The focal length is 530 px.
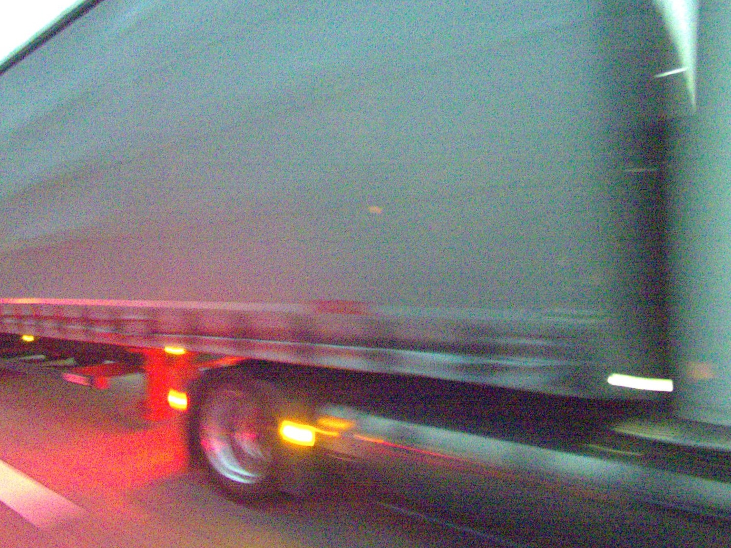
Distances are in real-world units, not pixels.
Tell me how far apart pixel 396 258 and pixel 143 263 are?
7.39 feet

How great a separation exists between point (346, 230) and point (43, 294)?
359 centimetres

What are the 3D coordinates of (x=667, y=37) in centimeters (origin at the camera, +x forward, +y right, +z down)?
(192, 105, -80)

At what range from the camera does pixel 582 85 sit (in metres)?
2.13

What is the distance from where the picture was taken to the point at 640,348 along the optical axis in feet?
6.63

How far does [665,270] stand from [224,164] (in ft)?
8.26

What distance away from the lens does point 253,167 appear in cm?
321

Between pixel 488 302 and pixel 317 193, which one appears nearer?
pixel 488 302

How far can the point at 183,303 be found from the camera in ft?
11.4

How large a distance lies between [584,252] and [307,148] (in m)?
1.53

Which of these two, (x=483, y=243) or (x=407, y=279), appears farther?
(x=407, y=279)

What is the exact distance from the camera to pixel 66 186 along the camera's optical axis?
4.68 metres

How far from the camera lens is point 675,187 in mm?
1949

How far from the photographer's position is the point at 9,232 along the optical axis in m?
5.56

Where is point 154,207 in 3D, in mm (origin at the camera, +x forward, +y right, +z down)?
(3843, -1586, -486)

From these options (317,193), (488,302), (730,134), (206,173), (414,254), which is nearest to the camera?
(730,134)

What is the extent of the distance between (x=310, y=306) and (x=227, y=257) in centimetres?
82

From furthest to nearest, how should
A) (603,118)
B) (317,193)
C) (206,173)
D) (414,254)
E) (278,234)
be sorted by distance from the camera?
(206,173), (278,234), (317,193), (414,254), (603,118)

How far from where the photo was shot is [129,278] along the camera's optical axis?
13.5 ft

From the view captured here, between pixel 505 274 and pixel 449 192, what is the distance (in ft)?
1.48

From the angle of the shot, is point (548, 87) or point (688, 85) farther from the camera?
point (548, 87)

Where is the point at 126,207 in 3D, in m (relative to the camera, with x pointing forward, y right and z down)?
(4.07, -1.91, -0.52)

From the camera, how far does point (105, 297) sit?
420cm
